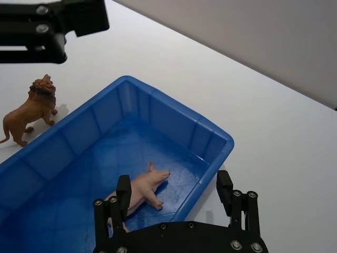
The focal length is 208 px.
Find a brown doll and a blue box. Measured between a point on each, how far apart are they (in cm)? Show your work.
Brown doll: pixel (31, 108), depth ≈ 28.1 cm
Blue box: pixel (174, 105), depth ≈ 26.8 cm
Gap in the image plane ≈ 19.3 cm
Depth gap = 28.1 - 26.8 = 1.3 cm
Straight-line distance = √(gap in the image plane² + depth gap²) = √(19.3² + 1.3²) = 19.3 cm
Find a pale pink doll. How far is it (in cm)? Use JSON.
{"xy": [140, 190], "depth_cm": 24.1}
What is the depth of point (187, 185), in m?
0.278
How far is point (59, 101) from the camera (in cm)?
35.6
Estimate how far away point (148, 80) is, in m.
0.398
